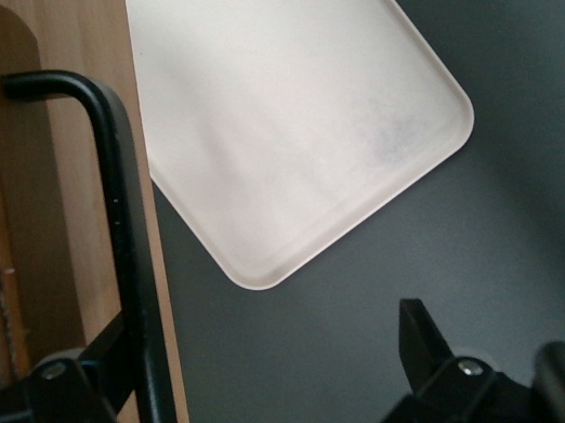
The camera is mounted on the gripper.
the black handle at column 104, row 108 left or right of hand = Left
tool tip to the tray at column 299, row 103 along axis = 23 centimetres
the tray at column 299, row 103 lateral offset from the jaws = 1 centimetre to the right
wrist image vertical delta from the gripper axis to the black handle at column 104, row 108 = 7 centimetres up
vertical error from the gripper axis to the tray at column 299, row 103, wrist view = 8 centimetres up
